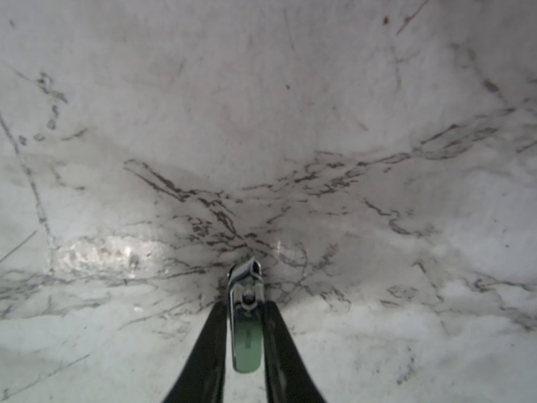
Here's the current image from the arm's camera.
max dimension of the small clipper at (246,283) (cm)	4.0
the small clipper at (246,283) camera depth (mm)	89
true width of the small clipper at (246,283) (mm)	12
